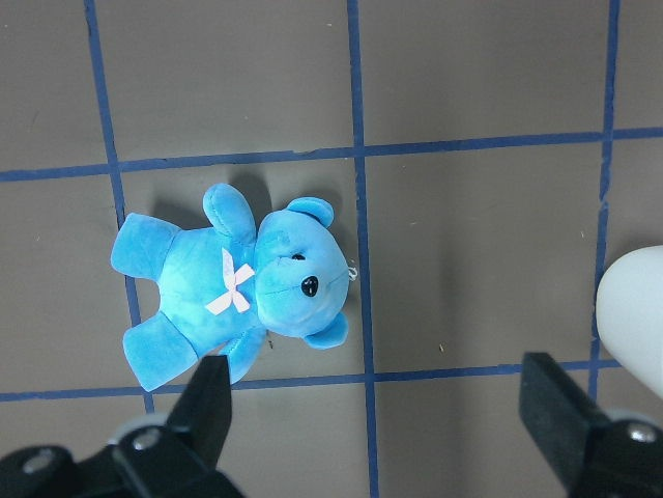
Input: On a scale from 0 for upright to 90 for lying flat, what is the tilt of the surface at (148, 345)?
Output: 65°
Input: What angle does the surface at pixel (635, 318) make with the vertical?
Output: 0°
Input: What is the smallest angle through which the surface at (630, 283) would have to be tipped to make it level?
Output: 87°
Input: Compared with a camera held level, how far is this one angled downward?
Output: 83°
